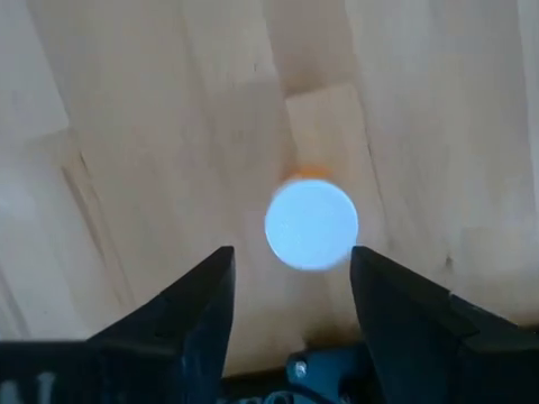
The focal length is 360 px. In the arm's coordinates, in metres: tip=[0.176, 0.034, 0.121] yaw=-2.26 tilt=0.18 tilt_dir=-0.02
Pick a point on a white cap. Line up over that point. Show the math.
White cap: at (312, 225)
Spot straight below the gripper: (303, 207)
Error right in the image ≈ 0.005 m
Error up in the image ≈ -0.009 m
Image right, in the arm's axes = (cos(yaw), sin(yaw)) = (cos(-2.26), sin(-2.26)) = (-0.636, -0.772)
Image up, in the arm's axes = (-sin(yaw), cos(yaw)) = (0.772, -0.636)
Move = error right · image right + error up · image up = 0.005 · (-0.636, -0.772) + (-0.009) · (0.772, -0.636) = (-0.010, 0.002) m
Goal = tip + move = (0.176, 0.034) + (-0.010, 0.002) = (0.166, 0.036) m
Distance to move = √((-0.010)² + 0.002²) = 0.010 m
Lined up already (within 0.02 m)? 0.010 < 0.02, so yes
